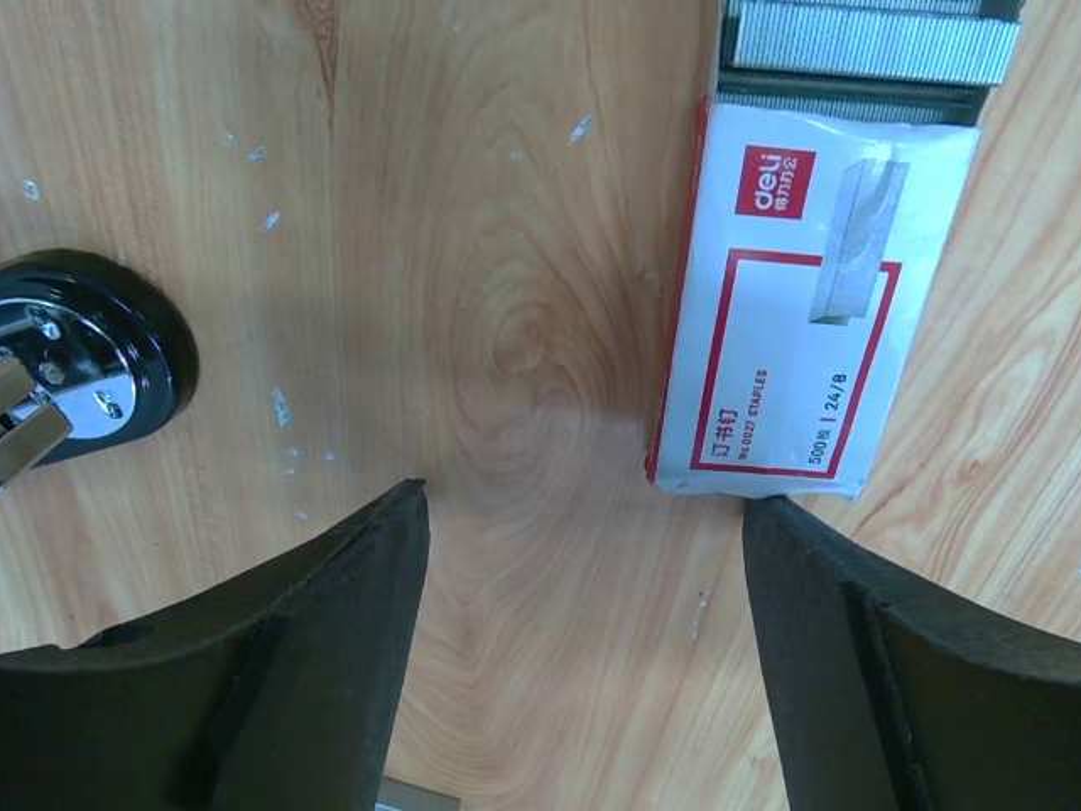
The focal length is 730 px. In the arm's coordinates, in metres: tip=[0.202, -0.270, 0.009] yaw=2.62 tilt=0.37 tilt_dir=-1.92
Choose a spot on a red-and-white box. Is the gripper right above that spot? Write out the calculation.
Red-and-white box: pixel (828, 193)
Going straight down, the gripper lands at: (584, 491)
Error right in the picture ≈ 0.036 m
Error up in the picture ≈ 0.064 m
Picture right, in the arm's axes = (cos(yaw), sin(yaw)) = (cos(2.62), sin(2.62)) = (-0.867, 0.498)
Picture up, in the arm's axes = (-sin(yaw), cos(yaw)) = (-0.498, -0.867)
Move = error right × picture right + error up × picture up = 0.036 × (-0.867, 0.498) + 0.064 × (-0.498, -0.867) = (-0.063, -0.038) m
Target = tip + move = (0.202, -0.270) + (-0.063, -0.038) = (0.139, -0.308) m
Length of the move = √((-0.063)² + (-0.038)²) = 0.074 m
Lined up (within 0.02 m)? 0.074 ≥ 0.02, so no
